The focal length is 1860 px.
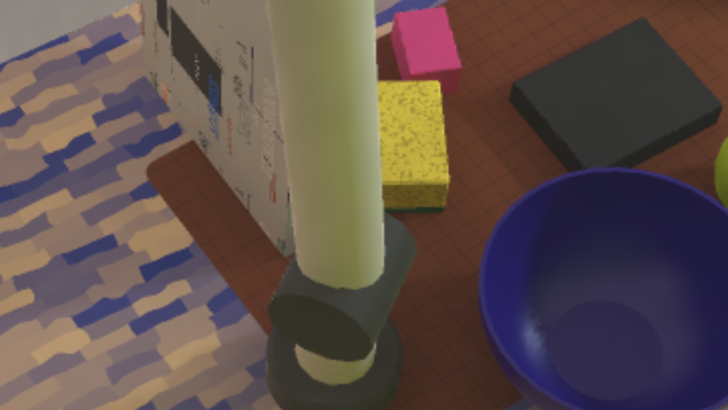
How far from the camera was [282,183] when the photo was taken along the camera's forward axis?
118.9cm

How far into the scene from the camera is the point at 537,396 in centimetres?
113.4

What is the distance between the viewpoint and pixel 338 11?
874mm

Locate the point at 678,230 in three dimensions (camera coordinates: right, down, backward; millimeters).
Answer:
(204, 17, -1236)

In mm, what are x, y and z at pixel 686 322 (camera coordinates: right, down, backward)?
(210, 77, -1238)

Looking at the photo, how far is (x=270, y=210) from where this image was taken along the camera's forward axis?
1234 millimetres

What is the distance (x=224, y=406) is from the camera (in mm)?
1196

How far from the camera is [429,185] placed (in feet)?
4.119

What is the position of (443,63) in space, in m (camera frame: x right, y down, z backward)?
(0.055, -0.099, -1.315)

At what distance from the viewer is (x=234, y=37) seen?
1137mm

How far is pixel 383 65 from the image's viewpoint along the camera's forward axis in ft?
4.431

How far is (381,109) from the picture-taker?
1.281 meters
